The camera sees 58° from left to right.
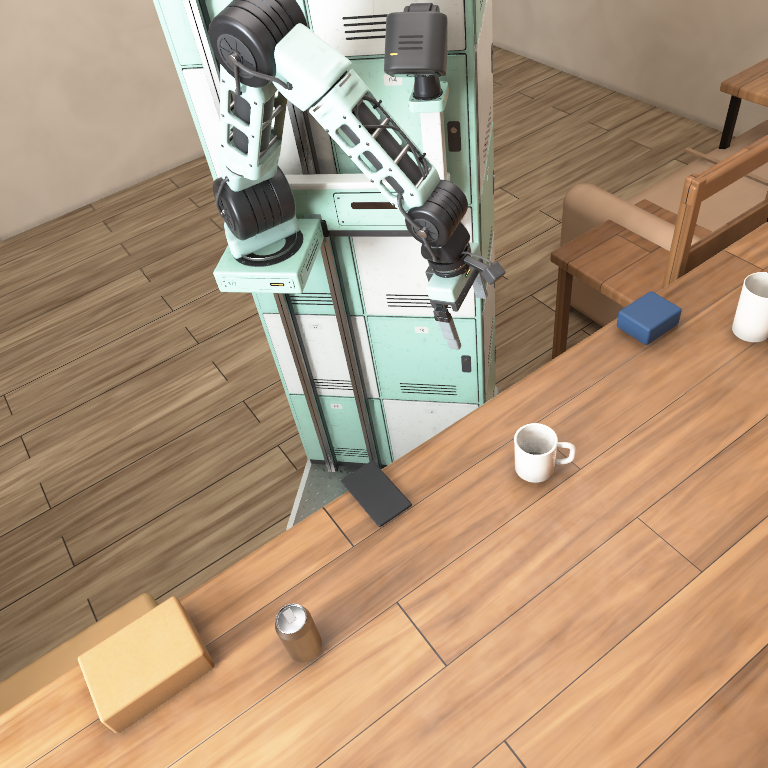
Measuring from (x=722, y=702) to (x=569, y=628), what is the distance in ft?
0.785

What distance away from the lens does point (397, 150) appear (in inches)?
38.02

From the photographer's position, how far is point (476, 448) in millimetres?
1422

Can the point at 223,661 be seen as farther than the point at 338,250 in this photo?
No

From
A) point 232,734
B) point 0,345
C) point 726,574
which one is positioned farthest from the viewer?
point 0,345

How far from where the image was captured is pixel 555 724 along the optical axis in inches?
41.35

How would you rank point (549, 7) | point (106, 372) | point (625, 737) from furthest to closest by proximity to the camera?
point (549, 7), point (106, 372), point (625, 737)

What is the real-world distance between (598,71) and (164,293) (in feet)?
8.998

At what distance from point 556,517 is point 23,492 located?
6.509ft

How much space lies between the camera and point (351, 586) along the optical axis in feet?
4.090

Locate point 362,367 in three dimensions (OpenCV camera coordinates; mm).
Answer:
(-56, -43, 1795)

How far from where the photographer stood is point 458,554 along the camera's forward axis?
4.146ft

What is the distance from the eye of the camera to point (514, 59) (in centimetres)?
439.0

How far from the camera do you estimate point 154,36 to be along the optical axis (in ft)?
11.555

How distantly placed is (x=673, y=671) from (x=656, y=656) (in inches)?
1.23

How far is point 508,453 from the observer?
140.4 cm

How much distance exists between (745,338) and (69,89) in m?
3.321

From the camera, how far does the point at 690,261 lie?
1.851 meters

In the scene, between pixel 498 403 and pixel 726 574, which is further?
pixel 498 403

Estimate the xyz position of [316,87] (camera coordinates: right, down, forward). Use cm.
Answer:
(-8.7, -38.4, 89.9)

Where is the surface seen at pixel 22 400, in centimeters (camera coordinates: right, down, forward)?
(-145.2, 6.6, 278.6)

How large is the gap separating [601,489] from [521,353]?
1.344m

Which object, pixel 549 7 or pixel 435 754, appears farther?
pixel 549 7
